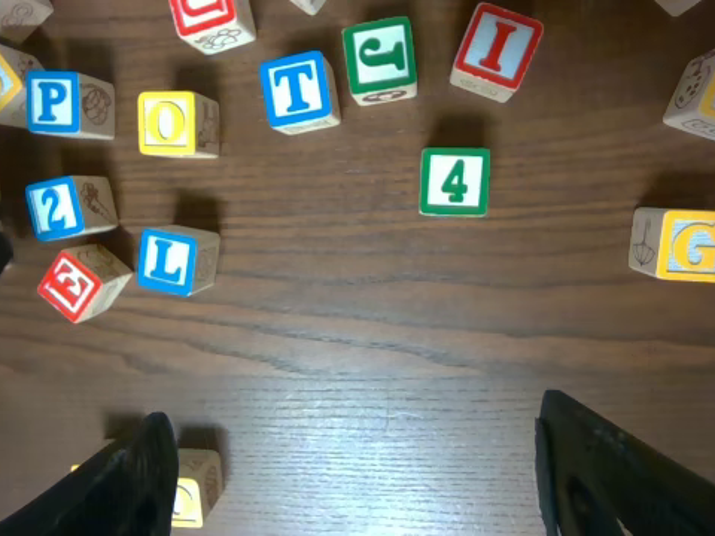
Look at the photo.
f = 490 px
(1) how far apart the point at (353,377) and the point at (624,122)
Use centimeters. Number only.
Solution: 18.8
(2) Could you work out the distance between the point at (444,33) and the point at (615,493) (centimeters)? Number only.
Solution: 22.3
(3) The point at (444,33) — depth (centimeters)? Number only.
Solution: 23.7
